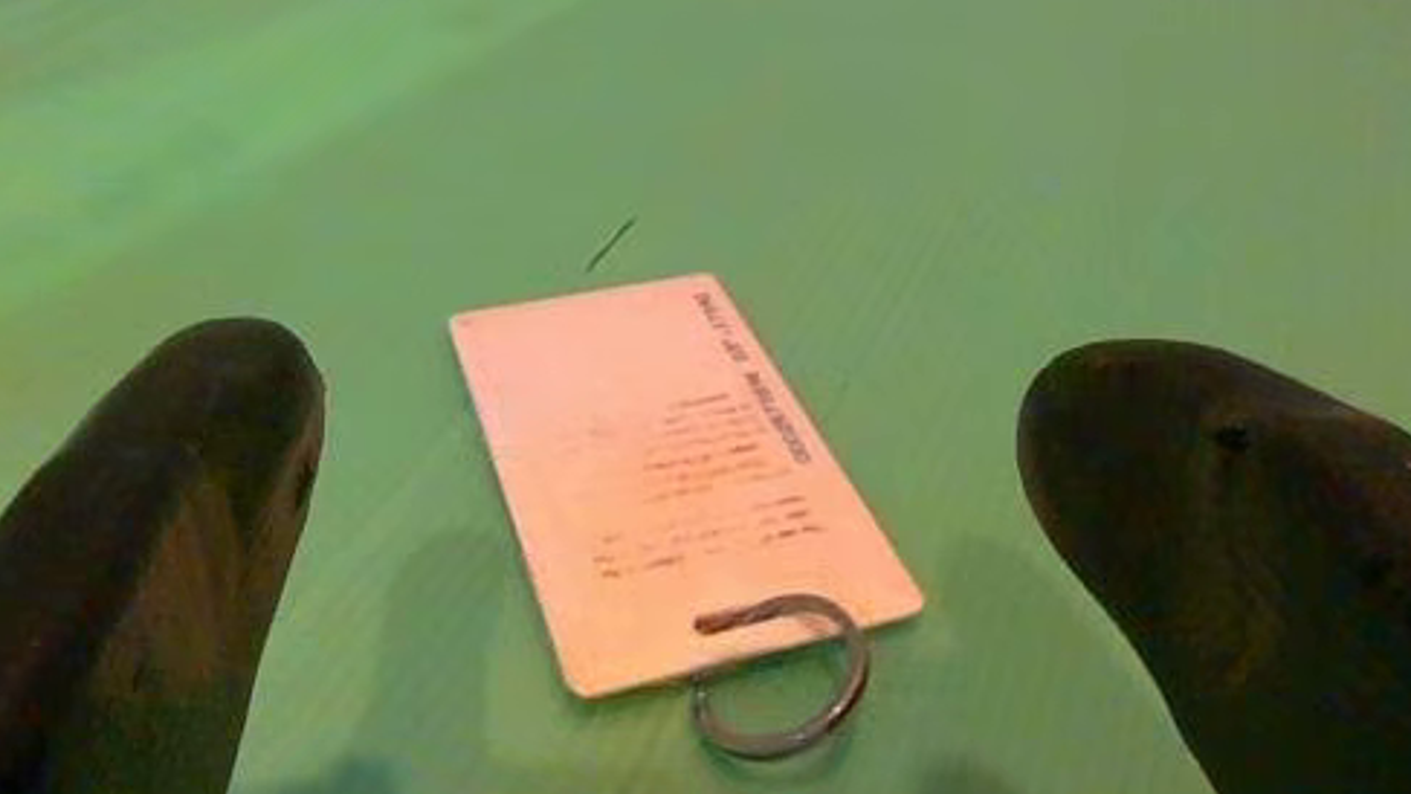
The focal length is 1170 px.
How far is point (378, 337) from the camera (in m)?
0.224
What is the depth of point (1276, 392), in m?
0.079
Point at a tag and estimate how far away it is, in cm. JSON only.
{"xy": [670, 479], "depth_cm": 18.8}
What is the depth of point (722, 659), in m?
0.163
